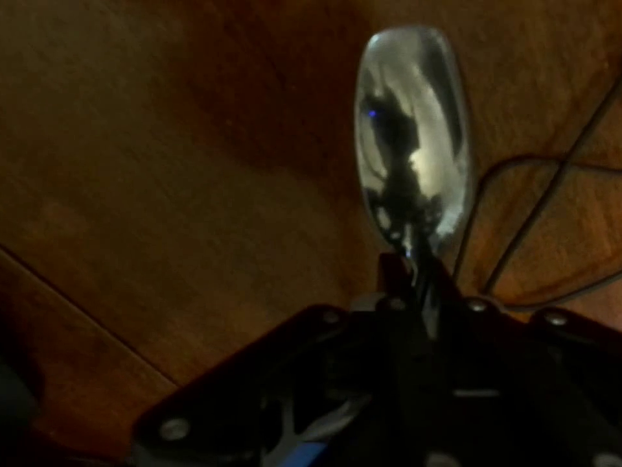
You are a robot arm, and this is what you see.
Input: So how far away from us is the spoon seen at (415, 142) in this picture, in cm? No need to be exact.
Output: 14
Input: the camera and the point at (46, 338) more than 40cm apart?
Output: Nope.
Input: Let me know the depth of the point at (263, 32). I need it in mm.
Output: 153
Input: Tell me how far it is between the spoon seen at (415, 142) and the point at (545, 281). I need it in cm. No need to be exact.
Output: 13
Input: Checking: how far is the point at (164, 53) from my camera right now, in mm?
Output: 151
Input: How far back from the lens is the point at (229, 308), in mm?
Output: 209
